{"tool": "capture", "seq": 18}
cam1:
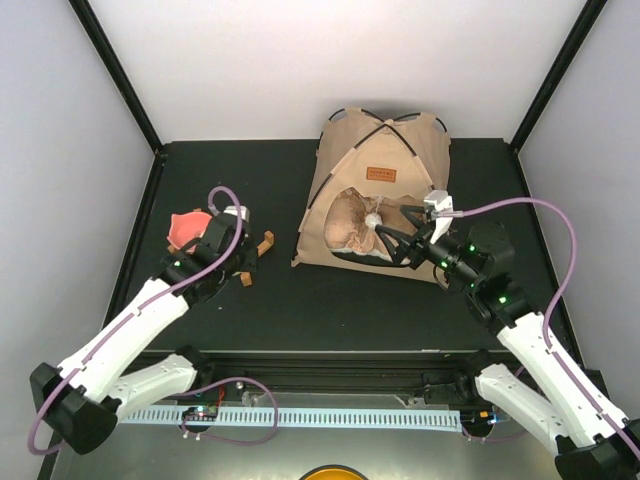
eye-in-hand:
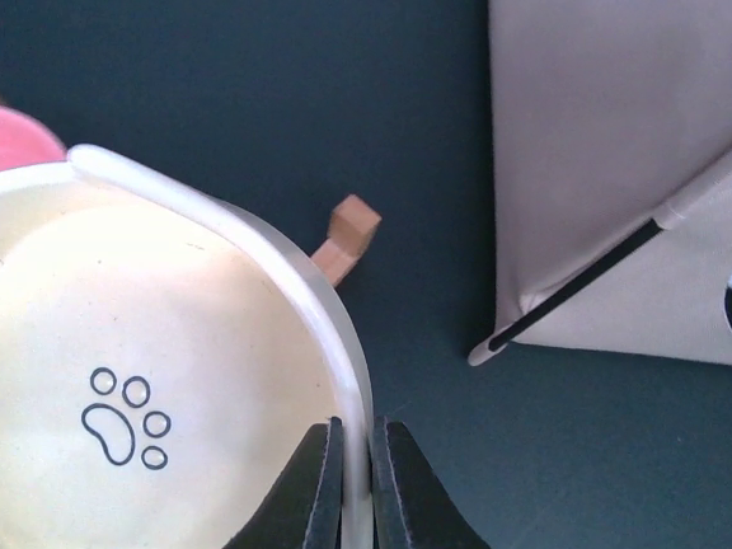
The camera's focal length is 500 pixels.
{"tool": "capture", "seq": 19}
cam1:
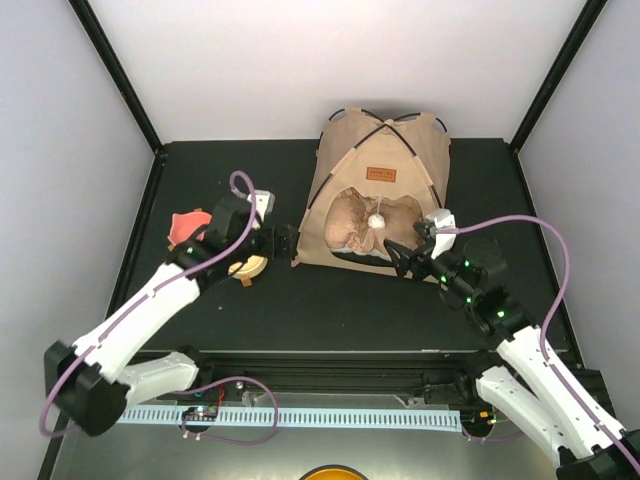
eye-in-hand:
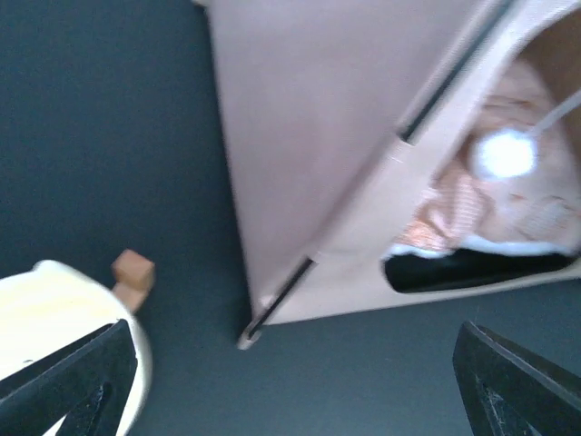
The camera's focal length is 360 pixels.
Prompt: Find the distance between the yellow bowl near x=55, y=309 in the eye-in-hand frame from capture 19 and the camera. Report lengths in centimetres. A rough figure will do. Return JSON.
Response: {"value_cm": 24}

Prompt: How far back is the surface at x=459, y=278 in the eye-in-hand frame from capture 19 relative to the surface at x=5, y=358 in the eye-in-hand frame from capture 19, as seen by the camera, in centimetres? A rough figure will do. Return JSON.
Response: {"value_cm": 12}

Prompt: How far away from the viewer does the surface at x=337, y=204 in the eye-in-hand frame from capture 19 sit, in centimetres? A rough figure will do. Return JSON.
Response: {"value_cm": 17}

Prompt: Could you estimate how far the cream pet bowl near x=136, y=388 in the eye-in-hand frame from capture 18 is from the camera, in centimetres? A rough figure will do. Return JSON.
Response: {"value_cm": 13}

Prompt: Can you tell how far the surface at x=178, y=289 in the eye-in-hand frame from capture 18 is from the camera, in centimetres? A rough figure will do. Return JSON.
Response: {"value_cm": 12}

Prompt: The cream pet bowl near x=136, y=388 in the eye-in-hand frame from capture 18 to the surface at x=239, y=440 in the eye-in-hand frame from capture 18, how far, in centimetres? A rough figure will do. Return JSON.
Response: {"value_cm": 3}

